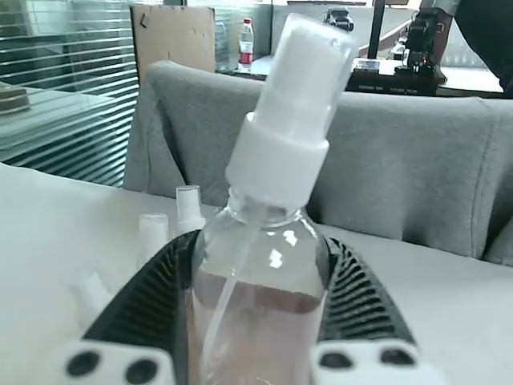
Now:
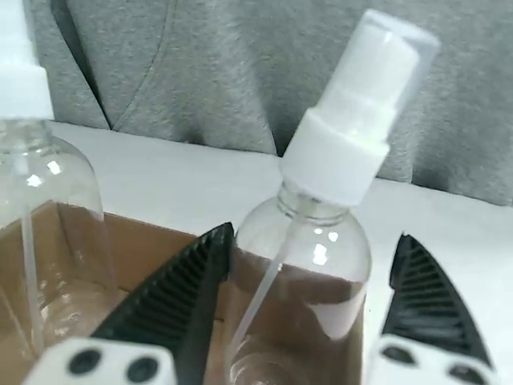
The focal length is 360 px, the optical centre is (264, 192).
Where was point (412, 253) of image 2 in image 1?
on the gripper
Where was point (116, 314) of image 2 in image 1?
on the gripper
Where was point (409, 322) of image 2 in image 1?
on the gripper
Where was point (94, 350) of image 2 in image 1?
on the gripper
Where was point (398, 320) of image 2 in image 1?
on the gripper
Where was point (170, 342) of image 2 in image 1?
on the gripper
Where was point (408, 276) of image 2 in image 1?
on the gripper
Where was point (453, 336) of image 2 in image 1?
on the gripper
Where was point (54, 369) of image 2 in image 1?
on the gripper
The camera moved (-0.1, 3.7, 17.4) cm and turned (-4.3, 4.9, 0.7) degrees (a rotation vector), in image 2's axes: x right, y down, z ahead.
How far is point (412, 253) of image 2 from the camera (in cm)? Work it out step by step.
Match in image 1: it moves with the camera, so can't triangulate
Depth ≈ 12.0 cm
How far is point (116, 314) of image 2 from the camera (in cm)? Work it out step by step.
Match in image 1: it moves with the camera, so can't triangulate
Depth ≈ 9.0 cm
